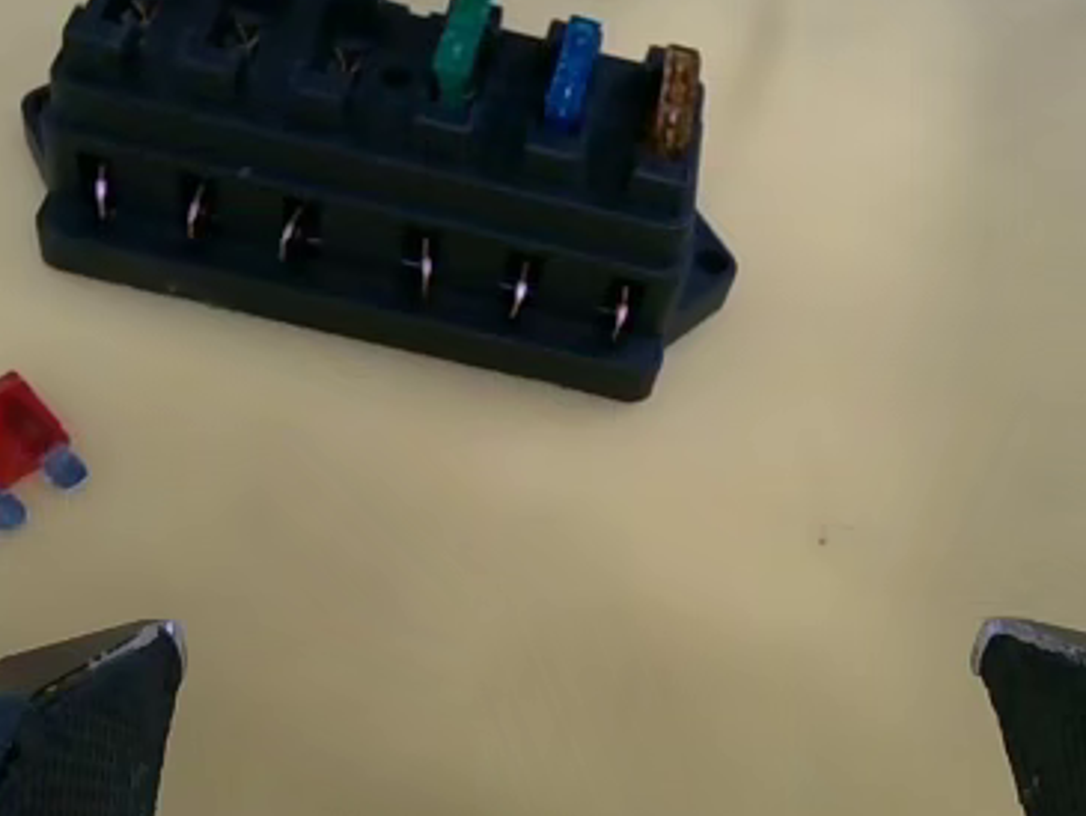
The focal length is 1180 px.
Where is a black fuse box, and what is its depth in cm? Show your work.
Position in the image: (251, 141)
Endpoints: (51, 80), (721, 245)
Size in pixels = sqrt((721 - 51)^2 + (245 - 80)^2) = 690 px
True size: about 10.6 cm
Distance = focal length * true size / size in pixels = 1180 * 10.6 / 690 = 18.1 cm
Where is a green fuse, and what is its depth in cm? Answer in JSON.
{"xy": [456, 52], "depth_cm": 16.9}
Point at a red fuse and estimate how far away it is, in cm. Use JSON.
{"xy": [1, 436], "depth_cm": 16.6}
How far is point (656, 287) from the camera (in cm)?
17.4
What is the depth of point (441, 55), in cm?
17.0
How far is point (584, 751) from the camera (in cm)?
15.5
